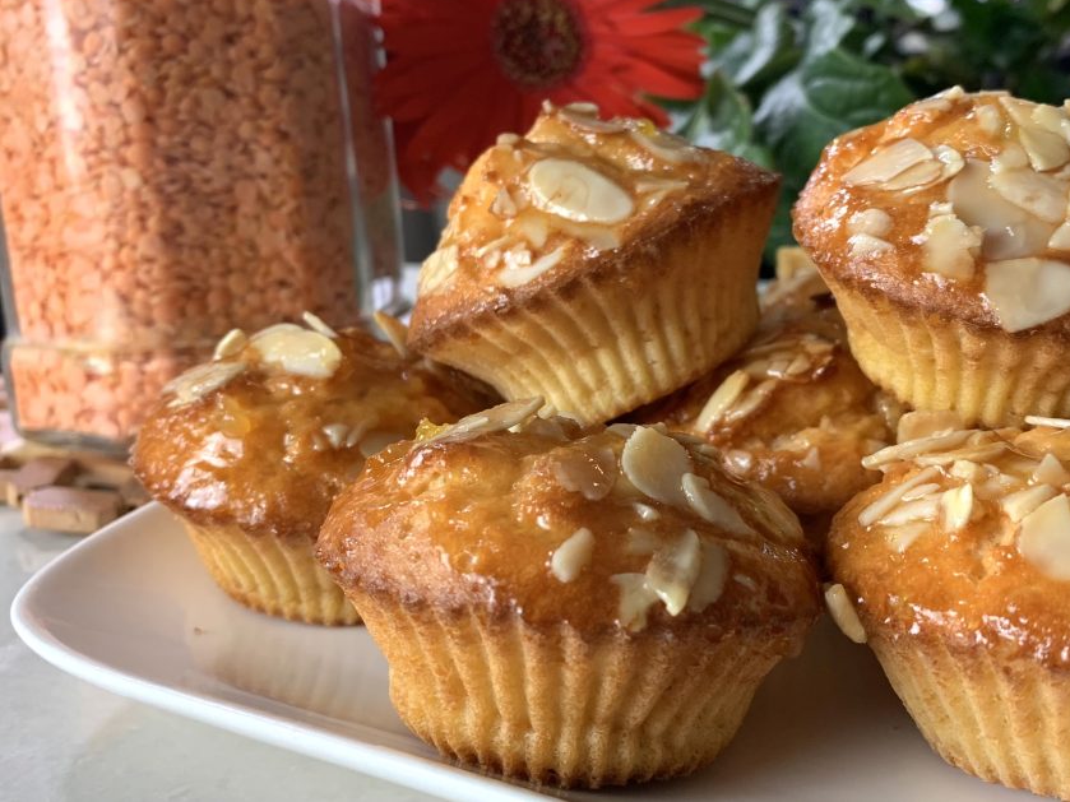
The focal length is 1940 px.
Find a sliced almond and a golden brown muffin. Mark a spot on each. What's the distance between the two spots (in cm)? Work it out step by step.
Sliced almond: pixel (486, 422), depth: about 30.4 cm
Golden brown muffin: pixel (570, 593), depth: about 27.7 cm
Offset across the image: about 2.8 cm
Depth offset = 30.4 - 27.7 = 2.7 cm
Total distance = sqrt(offset across the image^2 + depth offset^2) = sqrt(2.8^2 + 2.7^2) = 3.9 cm
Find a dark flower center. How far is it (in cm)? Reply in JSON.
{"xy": [537, 38], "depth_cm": 45.8}
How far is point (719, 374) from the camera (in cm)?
34.8
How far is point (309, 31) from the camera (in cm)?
42.4
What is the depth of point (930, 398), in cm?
33.0
